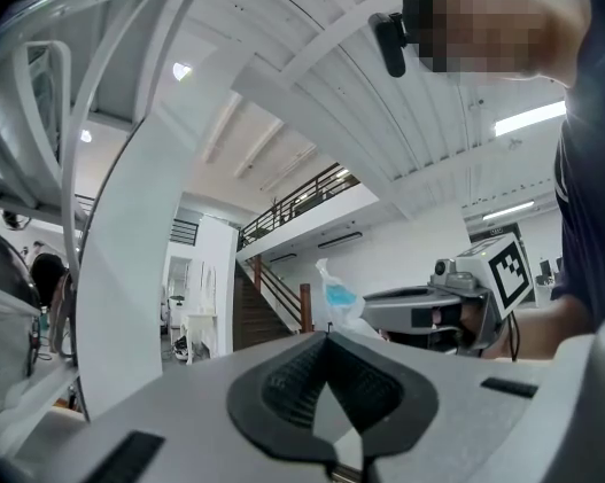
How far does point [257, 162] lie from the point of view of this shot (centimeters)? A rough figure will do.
533
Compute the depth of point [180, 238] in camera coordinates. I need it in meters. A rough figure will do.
4.98
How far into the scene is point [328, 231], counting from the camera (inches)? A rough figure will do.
157
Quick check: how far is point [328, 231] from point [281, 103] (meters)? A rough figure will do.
3.06
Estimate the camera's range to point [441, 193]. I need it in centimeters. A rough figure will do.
246
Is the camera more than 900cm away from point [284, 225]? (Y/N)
N
